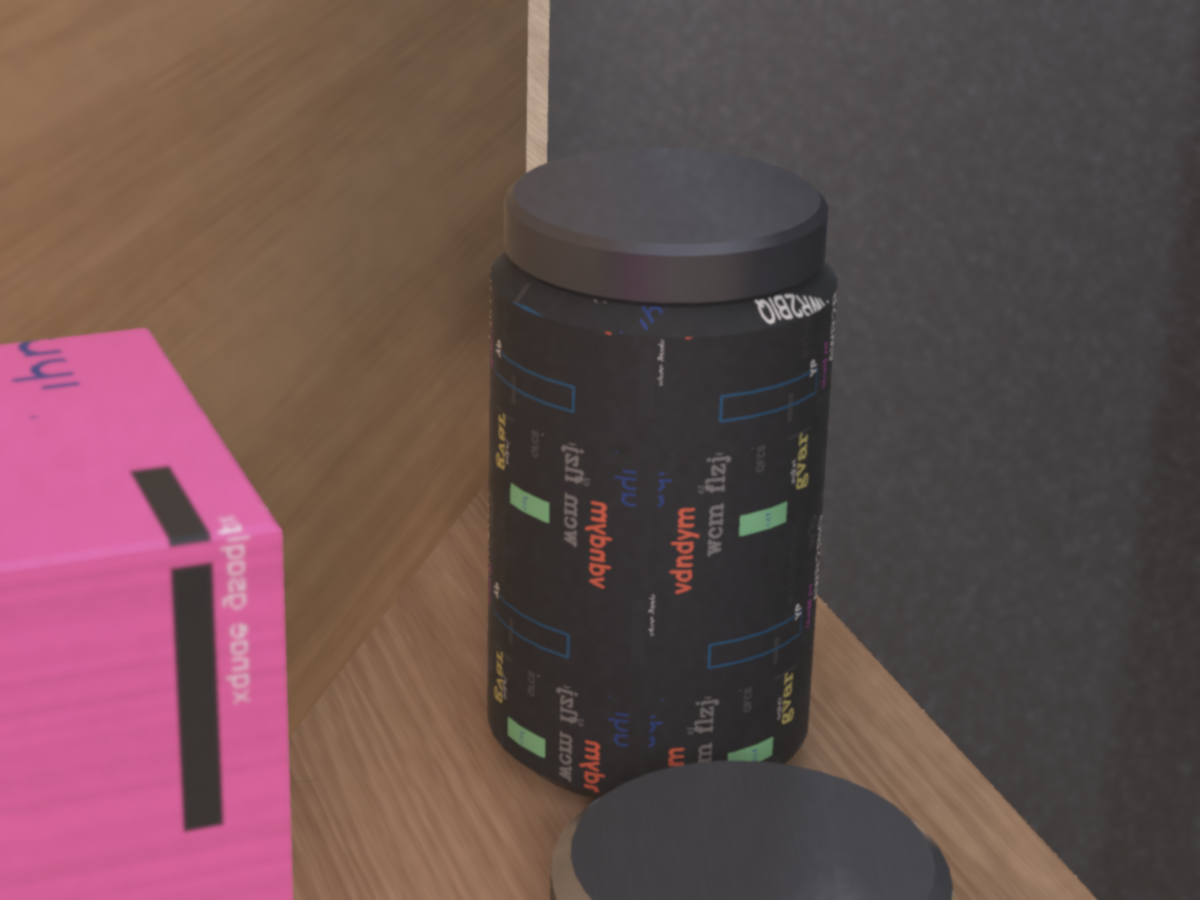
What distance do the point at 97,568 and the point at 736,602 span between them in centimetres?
30.7

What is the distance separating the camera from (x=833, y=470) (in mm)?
930

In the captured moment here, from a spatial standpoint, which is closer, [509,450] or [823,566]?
[509,450]

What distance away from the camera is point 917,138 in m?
0.83

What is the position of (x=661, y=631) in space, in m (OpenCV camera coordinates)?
(0.014, 0.042, 0.592)

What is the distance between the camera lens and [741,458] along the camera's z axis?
0.58 metres

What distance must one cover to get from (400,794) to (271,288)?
0.421ft

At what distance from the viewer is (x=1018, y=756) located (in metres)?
0.81

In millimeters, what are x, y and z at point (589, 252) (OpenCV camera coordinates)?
(-2, -44, 563)

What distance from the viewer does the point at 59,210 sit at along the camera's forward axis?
1.578 ft

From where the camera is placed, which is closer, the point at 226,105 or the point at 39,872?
the point at 39,872

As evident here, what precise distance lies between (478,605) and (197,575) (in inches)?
16.03

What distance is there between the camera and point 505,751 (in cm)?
64.0

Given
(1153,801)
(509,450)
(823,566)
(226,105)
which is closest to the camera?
(226,105)

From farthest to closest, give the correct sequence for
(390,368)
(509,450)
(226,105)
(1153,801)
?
(1153,801) > (390,368) > (509,450) > (226,105)

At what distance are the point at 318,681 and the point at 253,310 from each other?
120 millimetres

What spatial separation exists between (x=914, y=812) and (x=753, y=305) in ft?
0.45

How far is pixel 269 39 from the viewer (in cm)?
57.1

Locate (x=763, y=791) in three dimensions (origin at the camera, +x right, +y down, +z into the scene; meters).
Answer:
(0.036, 0.075, 0.559)

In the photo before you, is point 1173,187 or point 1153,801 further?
point 1153,801

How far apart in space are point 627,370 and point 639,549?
0.145 ft

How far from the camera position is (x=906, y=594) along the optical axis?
0.88 m

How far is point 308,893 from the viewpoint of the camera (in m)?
0.58
